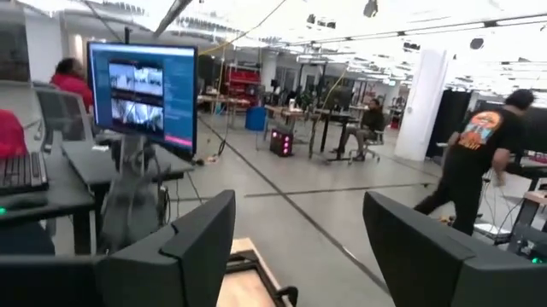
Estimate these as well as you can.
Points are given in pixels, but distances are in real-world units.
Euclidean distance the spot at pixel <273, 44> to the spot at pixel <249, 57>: 0.59 m
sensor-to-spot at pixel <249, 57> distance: 5.98 m
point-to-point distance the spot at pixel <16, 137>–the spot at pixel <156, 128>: 0.82 m
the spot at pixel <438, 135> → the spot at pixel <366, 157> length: 1.60 m
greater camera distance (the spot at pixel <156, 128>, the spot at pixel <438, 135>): the spot at pixel <438, 135>
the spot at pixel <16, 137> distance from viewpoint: 1.40 m
